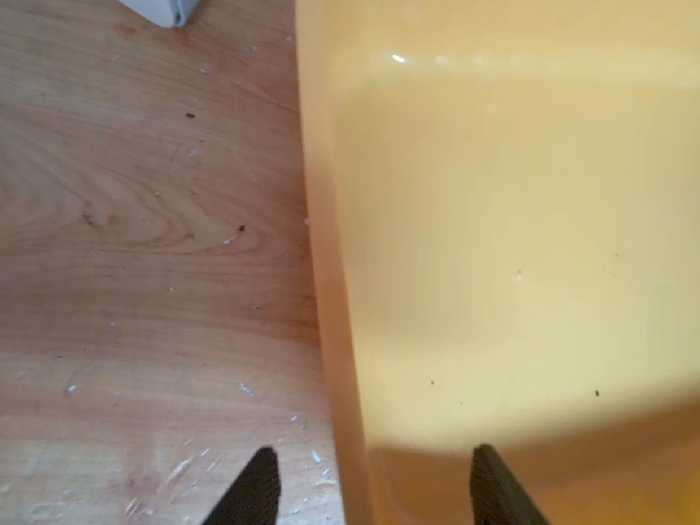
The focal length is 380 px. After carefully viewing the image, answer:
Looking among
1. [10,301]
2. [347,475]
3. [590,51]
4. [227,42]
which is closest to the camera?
[347,475]

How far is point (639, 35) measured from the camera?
0.19 metres

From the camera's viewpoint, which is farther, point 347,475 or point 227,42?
point 227,42

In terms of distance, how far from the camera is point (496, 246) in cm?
18.0

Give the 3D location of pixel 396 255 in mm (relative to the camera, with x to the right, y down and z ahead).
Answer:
(21, -3, 170)

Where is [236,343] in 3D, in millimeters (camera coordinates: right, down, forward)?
(-46, 31, 159)

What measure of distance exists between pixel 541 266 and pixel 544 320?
0.03 m

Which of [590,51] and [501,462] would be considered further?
[590,51]

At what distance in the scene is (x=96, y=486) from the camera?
0.14m

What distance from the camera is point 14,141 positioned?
14.6 cm

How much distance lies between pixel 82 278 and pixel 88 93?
0.222 feet

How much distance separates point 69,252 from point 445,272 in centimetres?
15.1

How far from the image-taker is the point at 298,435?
162 mm

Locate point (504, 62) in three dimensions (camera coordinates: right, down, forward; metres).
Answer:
(0.078, -0.094, 0.184)

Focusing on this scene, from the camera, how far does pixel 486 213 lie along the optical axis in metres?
0.18

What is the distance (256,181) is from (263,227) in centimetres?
1.9

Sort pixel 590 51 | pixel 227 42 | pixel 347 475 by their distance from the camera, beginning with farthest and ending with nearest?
1. pixel 590 51
2. pixel 227 42
3. pixel 347 475

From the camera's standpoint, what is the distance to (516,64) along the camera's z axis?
18.6cm

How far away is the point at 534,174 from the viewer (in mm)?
187

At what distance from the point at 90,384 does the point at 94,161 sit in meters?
0.08

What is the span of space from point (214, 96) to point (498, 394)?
178mm

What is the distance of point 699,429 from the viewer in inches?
7.86

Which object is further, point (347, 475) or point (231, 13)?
point (231, 13)
